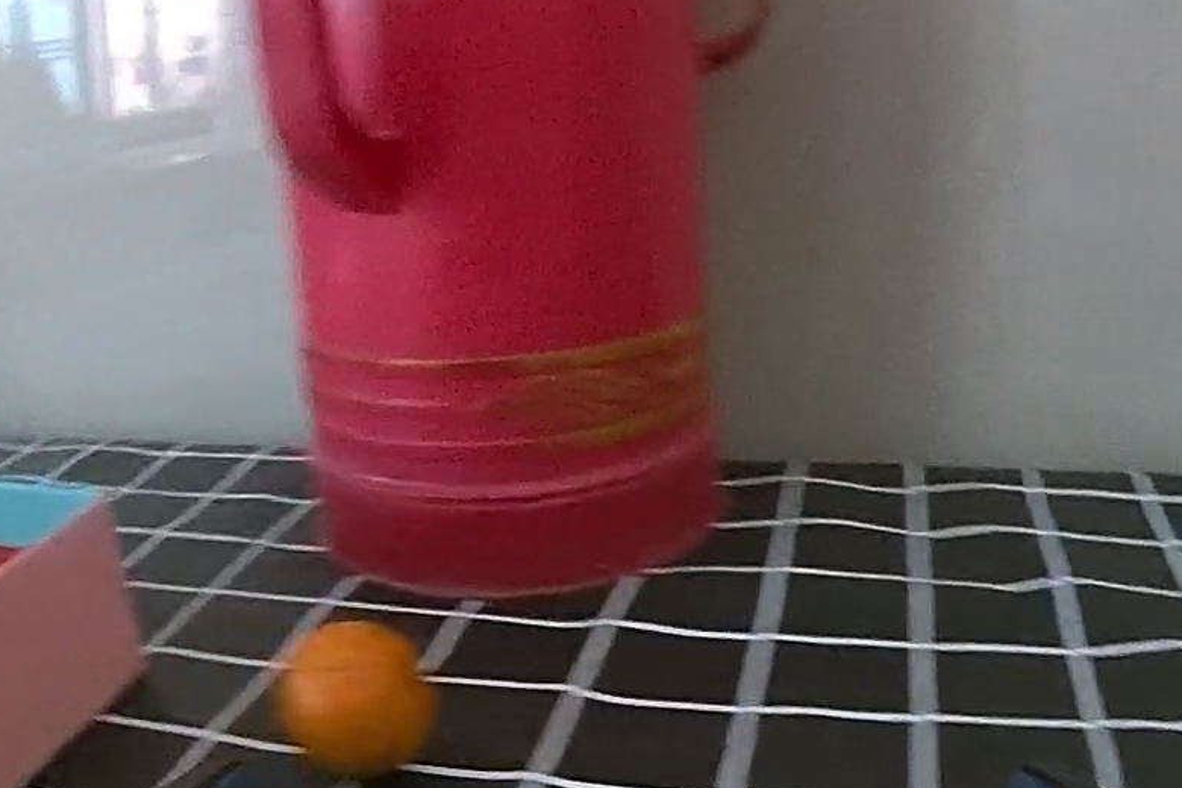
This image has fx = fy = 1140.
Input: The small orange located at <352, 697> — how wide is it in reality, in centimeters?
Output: I'd estimate 3.7 centimeters.
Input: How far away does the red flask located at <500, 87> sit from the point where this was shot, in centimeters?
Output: I'd say 30.5 centimeters.
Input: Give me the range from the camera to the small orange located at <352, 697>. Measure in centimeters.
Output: Approximately 25.4 centimeters.
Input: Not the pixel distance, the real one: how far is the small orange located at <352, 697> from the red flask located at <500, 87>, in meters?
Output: I get 0.172 meters.
